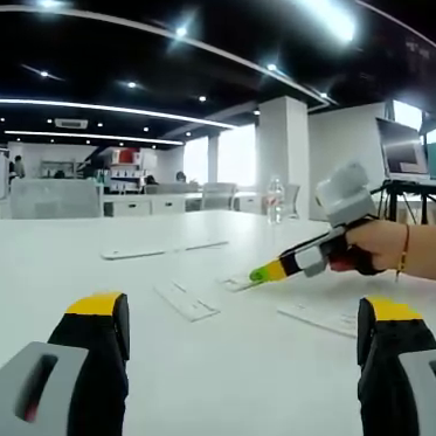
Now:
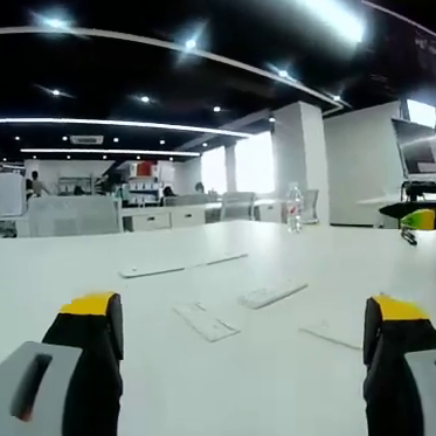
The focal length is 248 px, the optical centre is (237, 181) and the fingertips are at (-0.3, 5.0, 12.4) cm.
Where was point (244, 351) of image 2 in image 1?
[227, 332]
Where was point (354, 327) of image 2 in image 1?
[332, 310]
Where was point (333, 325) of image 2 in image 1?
[311, 308]
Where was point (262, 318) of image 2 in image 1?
[242, 300]
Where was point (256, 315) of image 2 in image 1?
[236, 297]
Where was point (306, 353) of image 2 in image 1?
[286, 334]
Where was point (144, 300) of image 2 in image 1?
[125, 280]
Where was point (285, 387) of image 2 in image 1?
[266, 366]
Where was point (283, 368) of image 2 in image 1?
[263, 348]
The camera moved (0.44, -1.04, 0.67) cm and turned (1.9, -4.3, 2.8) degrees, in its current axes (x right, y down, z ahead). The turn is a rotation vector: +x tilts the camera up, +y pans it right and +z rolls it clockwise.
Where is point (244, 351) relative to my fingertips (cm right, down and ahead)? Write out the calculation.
In image 1: (227, 332)
Lens distortion: too large to triangulate
Estimated depth ~ 19.7 cm
Right of the camera ~ 0.7 cm
Down from the camera ~ 16.3 cm
Offset = (right, down, depth) - fingertips = (0.7, 16.3, 19.7) - (-0.3, 5.0, 12.4) = (1.0, 11.3, 7.3) cm
Between the fingers? no
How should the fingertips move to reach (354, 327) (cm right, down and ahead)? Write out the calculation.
In image 1: (332, 310)
Lens distortion: too large to triangulate
Estimated depth ~ 21.0 cm
Right of the camera ~ 12.6 cm
Down from the camera ~ 15.8 cm
Offset = (right, down, depth) - fingertips = (12.6, 15.8, 21.0) - (-0.3, 5.0, 12.4) = (12.9, 10.8, 8.6) cm
Between the fingers? no
